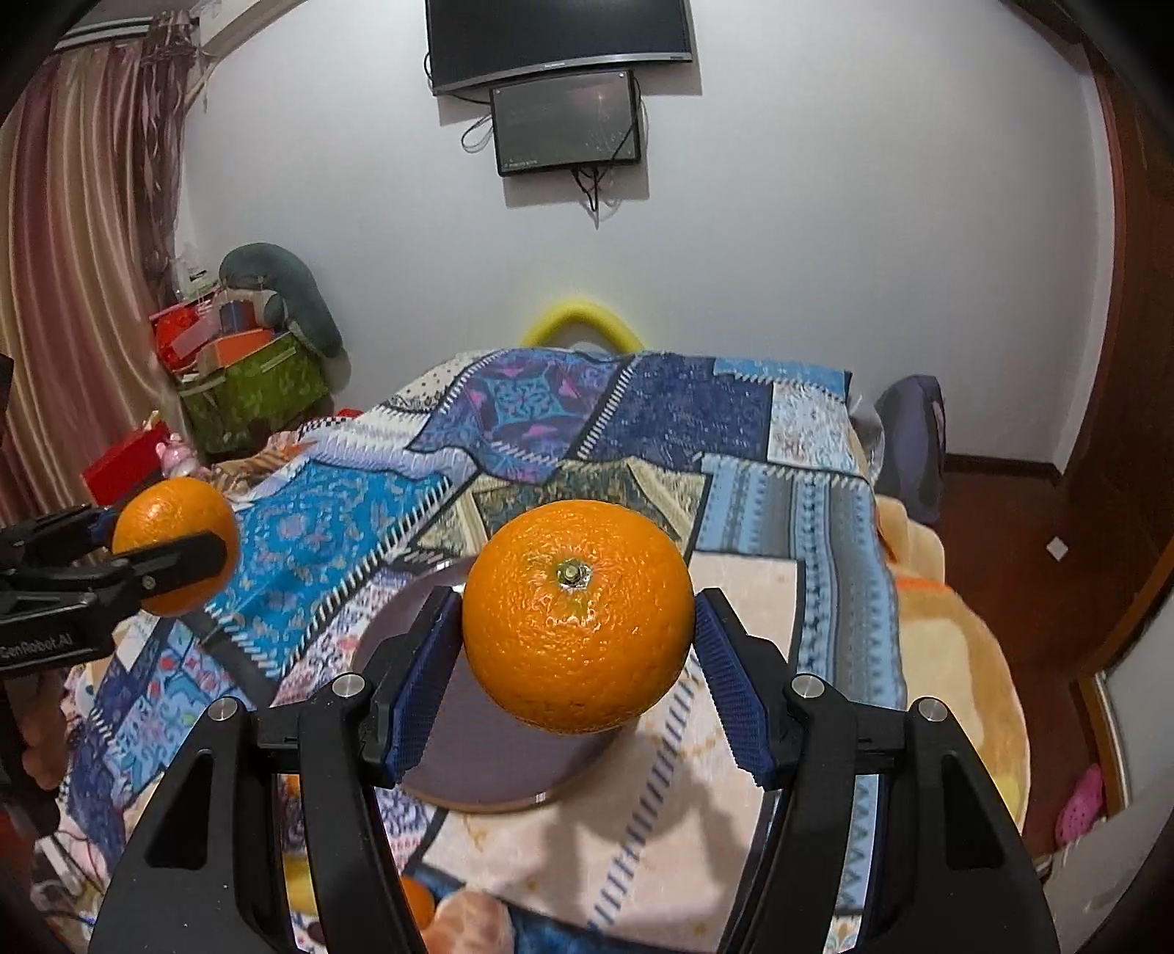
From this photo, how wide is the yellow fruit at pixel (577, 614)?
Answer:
The span of the yellow fruit at pixel (577, 614) from edge to edge is 5.5 centimetres.
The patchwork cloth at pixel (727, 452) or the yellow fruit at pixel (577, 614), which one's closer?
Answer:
In the depth comparison of the yellow fruit at pixel (577, 614) and the patchwork cloth at pixel (727, 452), the closer one is the yellow fruit.
